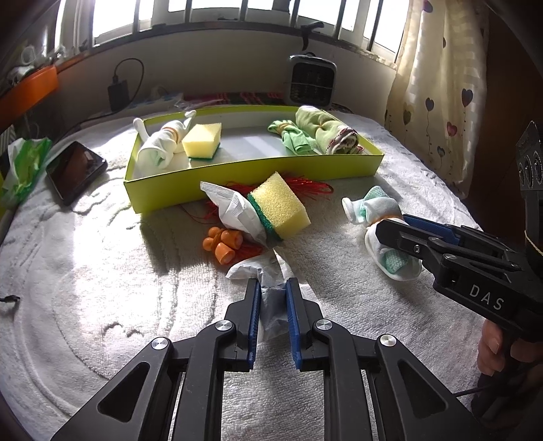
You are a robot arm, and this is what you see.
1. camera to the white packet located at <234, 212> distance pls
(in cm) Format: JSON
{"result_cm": 12.4}
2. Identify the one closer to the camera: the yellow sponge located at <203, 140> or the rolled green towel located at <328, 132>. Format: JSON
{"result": "yellow sponge"}
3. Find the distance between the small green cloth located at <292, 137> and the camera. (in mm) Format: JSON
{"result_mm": 238}
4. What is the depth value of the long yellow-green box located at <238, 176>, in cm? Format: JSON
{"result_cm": 16.7}
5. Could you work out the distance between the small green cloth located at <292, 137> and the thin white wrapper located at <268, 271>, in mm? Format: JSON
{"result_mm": 185}
